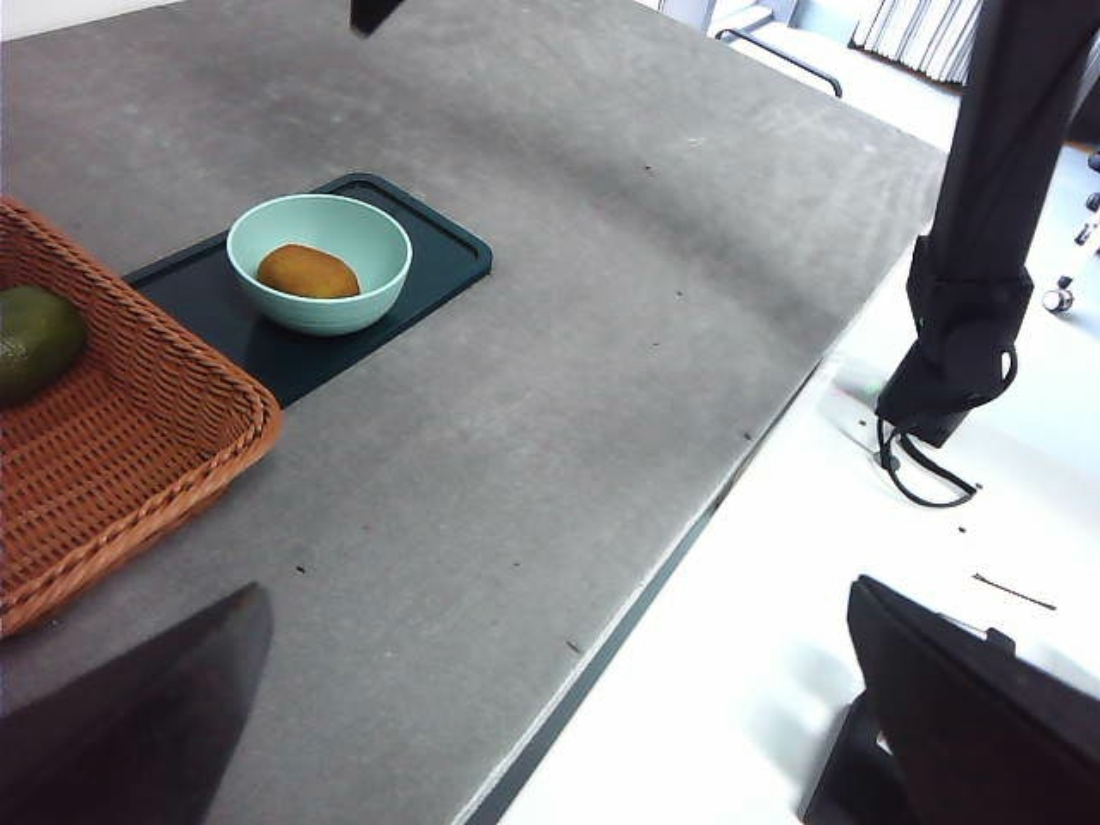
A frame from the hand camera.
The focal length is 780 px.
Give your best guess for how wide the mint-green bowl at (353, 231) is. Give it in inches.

4.5 inches.

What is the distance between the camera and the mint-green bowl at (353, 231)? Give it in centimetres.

58.5 centimetres.

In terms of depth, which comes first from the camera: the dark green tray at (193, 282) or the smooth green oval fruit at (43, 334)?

The smooth green oval fruit.

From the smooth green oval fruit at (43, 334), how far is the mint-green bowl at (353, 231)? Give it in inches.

8.5 inches.

